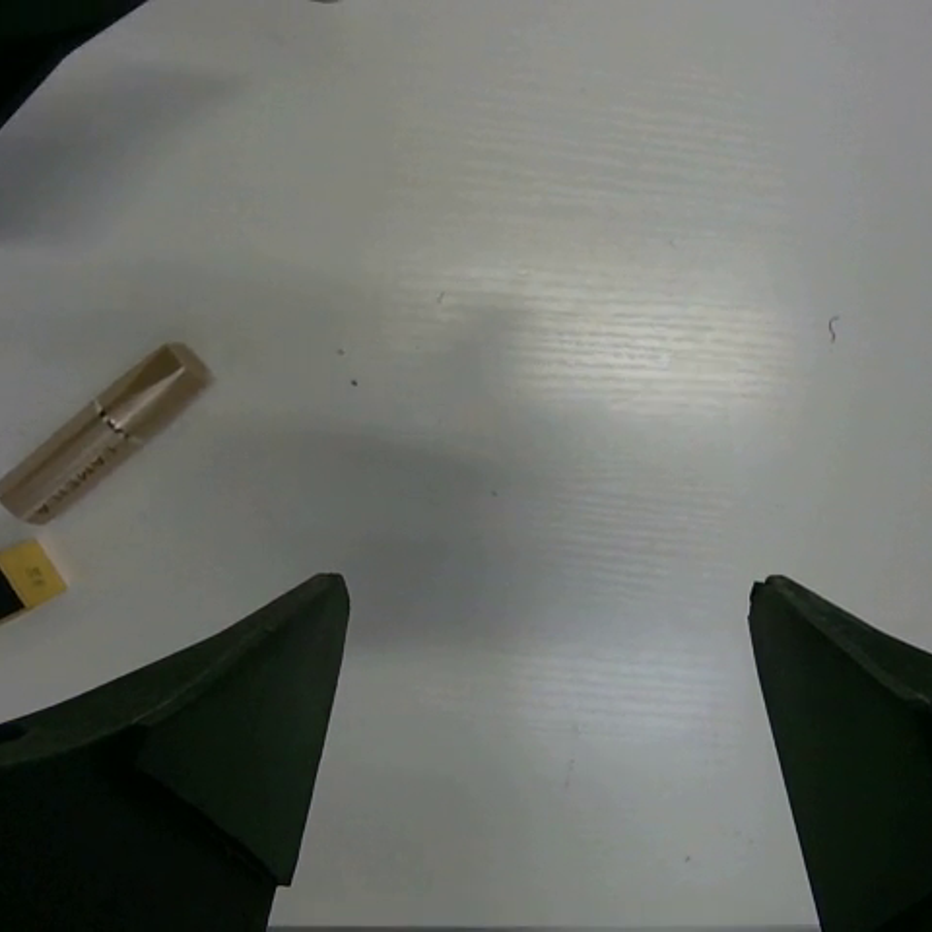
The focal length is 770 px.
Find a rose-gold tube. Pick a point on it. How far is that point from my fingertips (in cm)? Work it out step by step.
Where the fingertips would meet: at (547, 586), depth ≈ 14.9 cm
Rose-gold tube: at (152, 393), depth ≈ 26.0 cm
Forward = object depth - fingertip depth = 26.0 - 14.9 = 11.1 cm
Right of the fingertips ≈ -13.7 cm
Down from the fingertips ≈ -5.0 cm
Distance = √(forward² + right² + down²) = √(11.1² + (-13.7)² + (-5.0)²) = 18.3 cm
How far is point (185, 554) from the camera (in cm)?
28.5
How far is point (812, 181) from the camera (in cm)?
28.7
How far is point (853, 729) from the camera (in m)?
0.10
